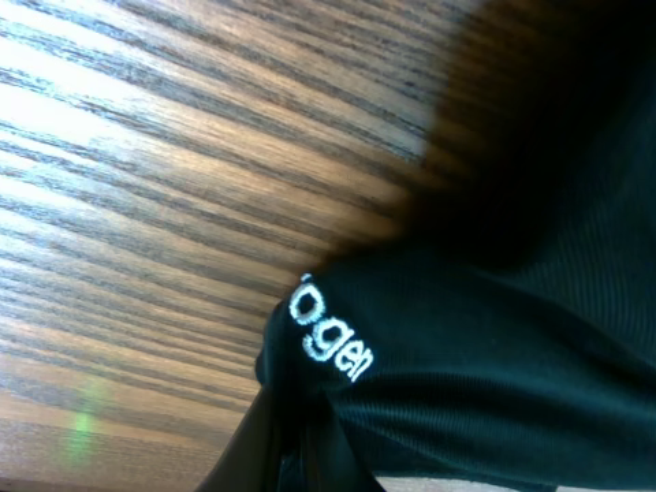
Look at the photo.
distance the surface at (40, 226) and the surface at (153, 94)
4.0 centimeters

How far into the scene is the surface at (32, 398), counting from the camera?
13.3 centimeters

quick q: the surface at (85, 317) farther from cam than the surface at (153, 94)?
Yes

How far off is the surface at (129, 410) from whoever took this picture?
14.1 centimeters

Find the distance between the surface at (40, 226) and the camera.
8.5 centimeters

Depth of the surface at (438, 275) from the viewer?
9.6 centimeters

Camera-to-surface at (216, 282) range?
10.0 centimeters

